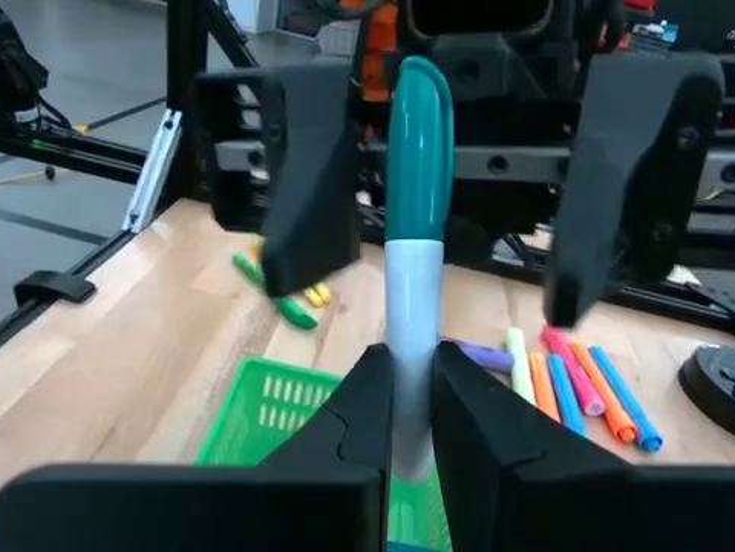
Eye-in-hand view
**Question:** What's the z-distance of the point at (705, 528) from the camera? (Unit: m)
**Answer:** 0.037 m.

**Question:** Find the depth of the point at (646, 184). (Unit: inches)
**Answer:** 5.0 in.

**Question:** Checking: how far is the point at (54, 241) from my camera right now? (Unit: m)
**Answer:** 1.831 m.

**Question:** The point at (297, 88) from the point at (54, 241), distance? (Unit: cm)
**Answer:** 205.3 cm.

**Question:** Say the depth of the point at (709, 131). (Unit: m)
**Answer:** 0.118 m.

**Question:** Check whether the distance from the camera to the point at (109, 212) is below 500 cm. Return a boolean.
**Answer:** True

